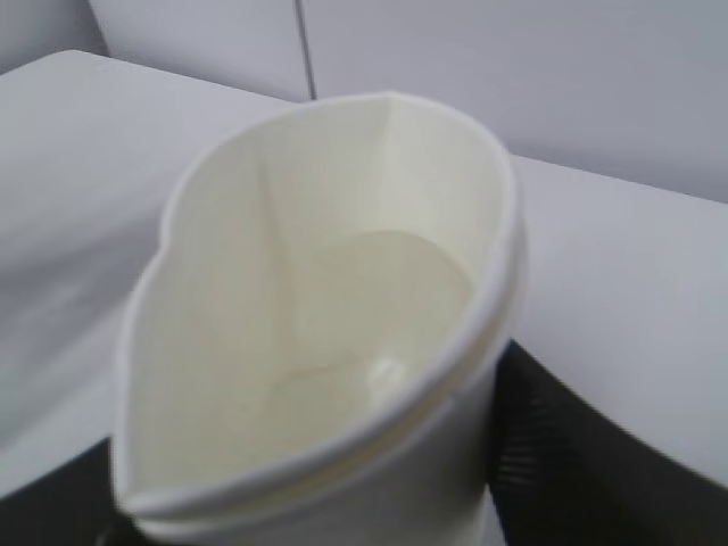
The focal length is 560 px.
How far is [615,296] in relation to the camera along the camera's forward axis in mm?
251

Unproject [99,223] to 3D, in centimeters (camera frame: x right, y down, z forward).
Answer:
(-17.3, -1.9, 36.4)

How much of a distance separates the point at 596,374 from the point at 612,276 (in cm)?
5.8

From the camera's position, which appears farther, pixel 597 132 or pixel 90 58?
pixel 90 58

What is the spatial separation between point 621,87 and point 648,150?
0.040 m

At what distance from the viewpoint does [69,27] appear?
648 millimetres

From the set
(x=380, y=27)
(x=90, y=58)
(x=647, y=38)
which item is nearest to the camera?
(x=647, y=38)

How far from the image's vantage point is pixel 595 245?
0.278 metres

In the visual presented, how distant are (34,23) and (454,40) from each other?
522mm

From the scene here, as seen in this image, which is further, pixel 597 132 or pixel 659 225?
pixel 597 132

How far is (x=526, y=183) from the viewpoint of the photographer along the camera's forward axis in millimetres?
326

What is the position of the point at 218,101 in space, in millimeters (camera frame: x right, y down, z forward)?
(-127, -130, 483)

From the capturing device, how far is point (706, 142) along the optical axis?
0.960 ft

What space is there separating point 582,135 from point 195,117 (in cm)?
30.5

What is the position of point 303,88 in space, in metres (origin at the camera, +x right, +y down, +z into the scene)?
(-0.051, -0.133, 0.453)

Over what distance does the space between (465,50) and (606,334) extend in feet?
0.645

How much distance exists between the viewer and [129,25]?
0.563 m

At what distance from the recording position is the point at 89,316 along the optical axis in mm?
295

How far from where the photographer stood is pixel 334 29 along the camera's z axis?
0.399m

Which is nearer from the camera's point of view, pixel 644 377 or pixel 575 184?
pixel 644 377

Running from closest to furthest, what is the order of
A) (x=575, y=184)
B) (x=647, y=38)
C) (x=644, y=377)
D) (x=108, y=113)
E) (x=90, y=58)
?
(x=644, y=377) → (x=647, y=38) → (x=575, y=184) → (x=108, y=113) → (x=90, y=58)

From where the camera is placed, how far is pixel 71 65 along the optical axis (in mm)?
615

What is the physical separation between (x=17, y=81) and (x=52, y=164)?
0.235m
